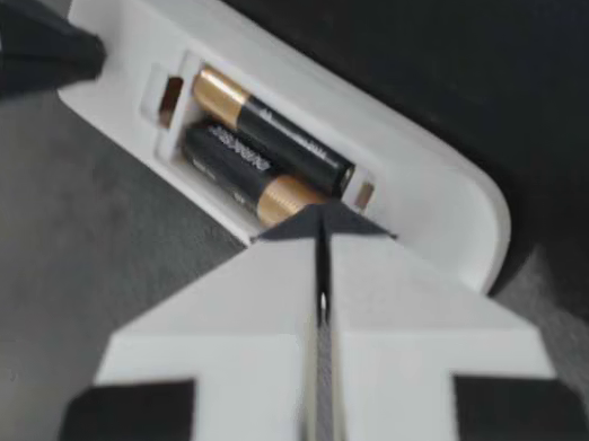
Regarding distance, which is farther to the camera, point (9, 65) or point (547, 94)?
point (9, 65)

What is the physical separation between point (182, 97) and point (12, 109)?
11.3cm

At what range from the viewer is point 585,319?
0.159 meters

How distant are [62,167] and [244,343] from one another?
209mm

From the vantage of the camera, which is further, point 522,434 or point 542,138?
point 542,138

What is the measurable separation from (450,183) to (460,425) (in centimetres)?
10.1

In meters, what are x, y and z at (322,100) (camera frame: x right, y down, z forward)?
(0.006, -0.028, 0.166)

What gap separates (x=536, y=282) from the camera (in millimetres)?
164

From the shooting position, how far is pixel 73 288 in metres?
0.269

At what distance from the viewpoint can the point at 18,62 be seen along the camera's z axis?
0.177 m

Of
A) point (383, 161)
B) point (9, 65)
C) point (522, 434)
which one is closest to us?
point (522, 434)

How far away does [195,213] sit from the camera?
0.735 ft

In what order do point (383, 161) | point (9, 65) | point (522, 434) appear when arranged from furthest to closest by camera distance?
point (9, 65) → point (383, 161) → point (522, 434)

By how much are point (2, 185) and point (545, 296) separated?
0.211 m

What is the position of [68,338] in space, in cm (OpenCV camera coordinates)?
(-8.7, 4.6, 27.7)

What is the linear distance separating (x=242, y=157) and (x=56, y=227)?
117mm

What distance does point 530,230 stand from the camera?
0.531 ft

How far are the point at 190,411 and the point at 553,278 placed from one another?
12.1cm

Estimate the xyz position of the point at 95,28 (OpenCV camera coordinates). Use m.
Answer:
(-0.054, -0.052, 0.196)

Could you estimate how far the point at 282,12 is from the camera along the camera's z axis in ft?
0.624

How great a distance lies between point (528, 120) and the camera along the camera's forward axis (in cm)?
15.7

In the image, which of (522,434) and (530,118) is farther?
(530,118)

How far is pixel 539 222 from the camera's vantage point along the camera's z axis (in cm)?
16.0
